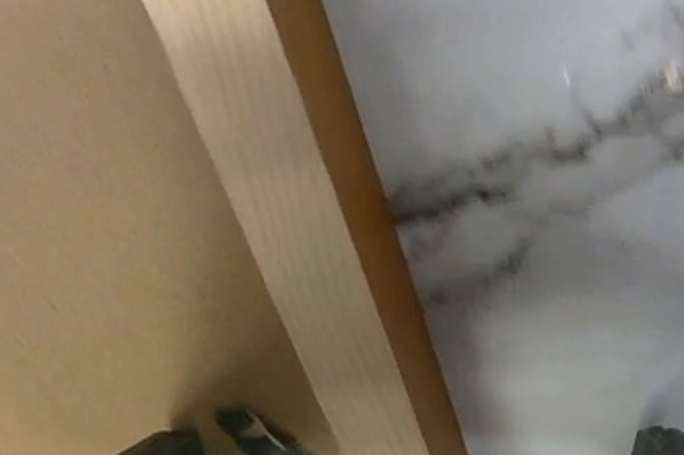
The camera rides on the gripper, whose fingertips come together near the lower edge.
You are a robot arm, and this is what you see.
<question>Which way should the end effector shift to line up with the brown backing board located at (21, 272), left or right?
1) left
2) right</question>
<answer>1</answer>
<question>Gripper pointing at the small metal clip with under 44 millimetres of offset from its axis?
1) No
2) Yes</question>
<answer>2</answer>
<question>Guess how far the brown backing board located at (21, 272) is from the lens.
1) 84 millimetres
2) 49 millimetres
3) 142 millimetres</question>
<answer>3</answer>
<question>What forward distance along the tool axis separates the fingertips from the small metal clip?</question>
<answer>6 millimetres</answer>
